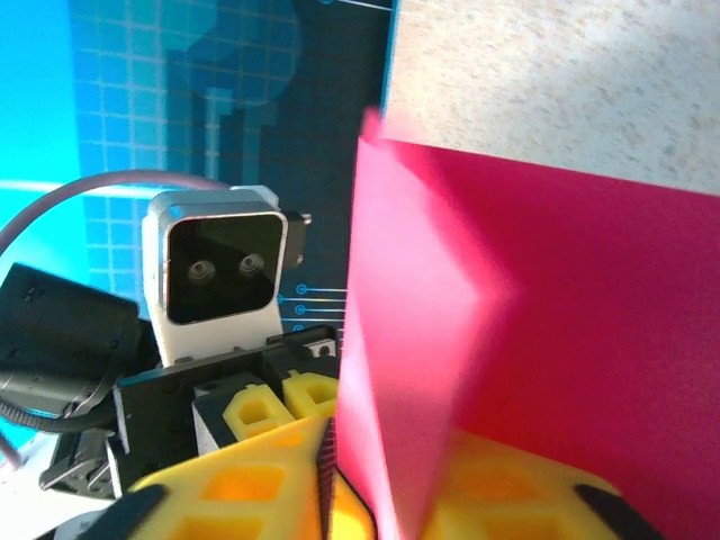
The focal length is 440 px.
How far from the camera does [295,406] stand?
147mm

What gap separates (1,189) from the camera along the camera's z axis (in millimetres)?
569

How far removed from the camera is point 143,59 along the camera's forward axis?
22.34 inches

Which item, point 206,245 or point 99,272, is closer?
point 206,245

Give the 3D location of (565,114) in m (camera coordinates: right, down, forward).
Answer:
(0.128, -0.101, 0.275)

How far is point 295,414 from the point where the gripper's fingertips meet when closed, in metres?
0.06

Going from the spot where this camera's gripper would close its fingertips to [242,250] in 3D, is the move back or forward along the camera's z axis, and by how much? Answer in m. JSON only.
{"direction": "forward", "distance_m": 0.063}

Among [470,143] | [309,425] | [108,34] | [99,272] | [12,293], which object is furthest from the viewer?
[99,272]

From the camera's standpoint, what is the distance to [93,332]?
201mm

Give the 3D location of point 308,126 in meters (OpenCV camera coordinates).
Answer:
(-0.077, -0.214, 0.637)

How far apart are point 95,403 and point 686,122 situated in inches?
11.96

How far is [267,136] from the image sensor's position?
0.63m

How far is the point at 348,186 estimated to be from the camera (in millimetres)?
674

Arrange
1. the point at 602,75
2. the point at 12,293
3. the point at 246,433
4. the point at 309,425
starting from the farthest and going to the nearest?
the point at 602,75, the point at 12,293, the point at 246,433, the point at 309,425

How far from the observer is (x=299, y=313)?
2.372ft

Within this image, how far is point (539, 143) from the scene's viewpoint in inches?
11.72

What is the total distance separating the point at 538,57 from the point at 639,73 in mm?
93

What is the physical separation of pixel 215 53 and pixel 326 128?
0.579 feet

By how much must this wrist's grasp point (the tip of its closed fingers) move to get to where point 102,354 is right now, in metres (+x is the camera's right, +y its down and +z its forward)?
(-0.120, 0.002, 0.108)

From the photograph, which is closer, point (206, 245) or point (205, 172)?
point (206, 245)

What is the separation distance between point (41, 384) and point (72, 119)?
1.669 feet

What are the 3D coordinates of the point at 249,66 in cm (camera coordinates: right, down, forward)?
(-15.3, -28.3, 59.7)

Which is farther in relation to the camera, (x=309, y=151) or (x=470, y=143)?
(x=309, y=151)

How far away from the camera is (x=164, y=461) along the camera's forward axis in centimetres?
15.7

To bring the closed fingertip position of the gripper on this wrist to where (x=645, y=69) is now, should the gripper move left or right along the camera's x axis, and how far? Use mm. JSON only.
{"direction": "right", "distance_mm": 143}

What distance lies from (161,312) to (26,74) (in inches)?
22.91

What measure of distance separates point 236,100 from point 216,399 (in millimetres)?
557
